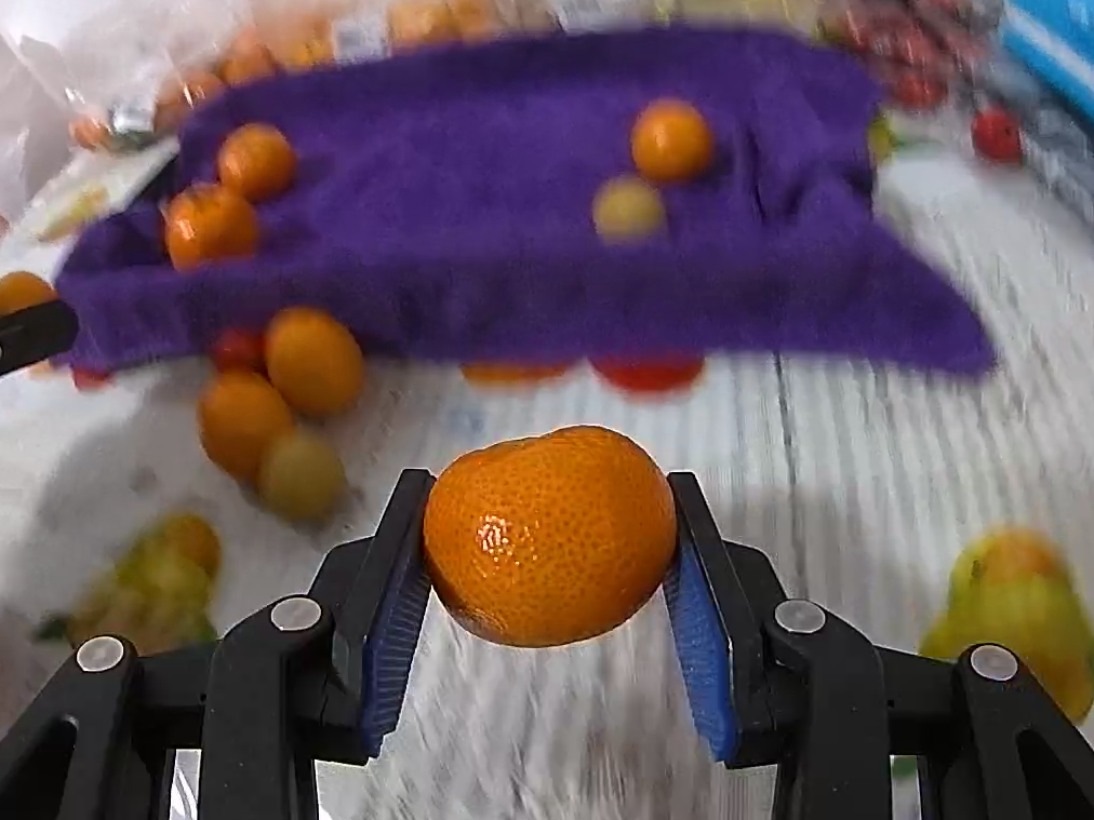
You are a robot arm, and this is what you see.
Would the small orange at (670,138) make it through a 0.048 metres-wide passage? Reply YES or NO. YES
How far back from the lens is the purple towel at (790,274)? Approx. 18.7 centimetres
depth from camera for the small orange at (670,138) Approx. 25.8 centimetres
